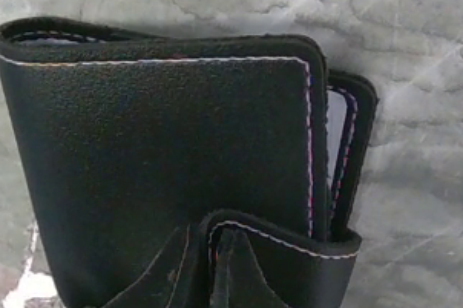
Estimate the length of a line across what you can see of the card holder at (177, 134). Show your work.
Physical span ≈ 7.5 cm
Edges: (22, 161), (356, 185)
Span in pixels = sqrt((356 - 22)^2 + (185 - 161)^2) = 335 px
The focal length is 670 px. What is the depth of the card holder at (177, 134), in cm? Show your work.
Depth = focal length * physical span / span in pixels = 670 * 7.5 / 335 = 15.0 cm
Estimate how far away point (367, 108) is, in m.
0.138
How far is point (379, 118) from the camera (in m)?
0.141
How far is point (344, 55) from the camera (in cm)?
13.5
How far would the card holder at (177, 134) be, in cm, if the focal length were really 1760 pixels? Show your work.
Depth = focal length * physical span / span in pixels = 1760 * 7.5 / 335 = 39.4 cm
